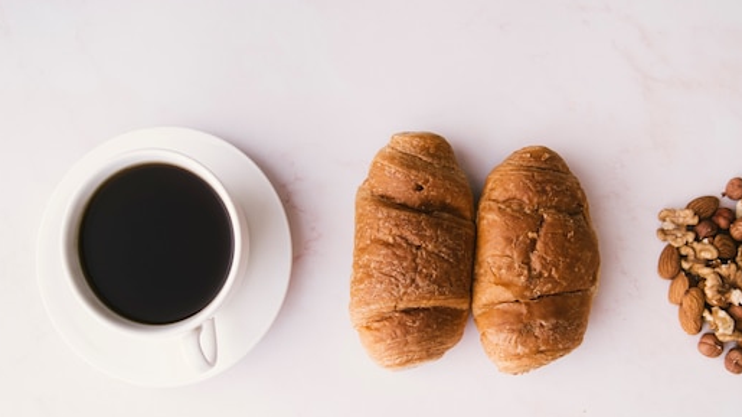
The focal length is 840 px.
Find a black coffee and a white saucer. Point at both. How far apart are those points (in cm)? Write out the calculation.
Black coffee: pixel (156, 243), depth ≈ 46.1 cm
White saucer: pixel (237, 306), depth ≈ 49.0 cm
Offset across the image ≈ 5.4 cm
Depth offset = 49.0 − 46.1 = 2.9 cm
Total distance = √(offset across the image² + depth offset²) = √(5.4² + 2.9²) = 6.1 cm
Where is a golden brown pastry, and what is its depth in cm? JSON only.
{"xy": [411, 251], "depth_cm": 46.2}
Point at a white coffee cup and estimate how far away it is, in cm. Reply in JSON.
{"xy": [176, 331], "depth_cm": 43.7}
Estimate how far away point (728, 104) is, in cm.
53.4
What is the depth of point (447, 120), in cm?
52.8
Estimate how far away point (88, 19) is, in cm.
53.1
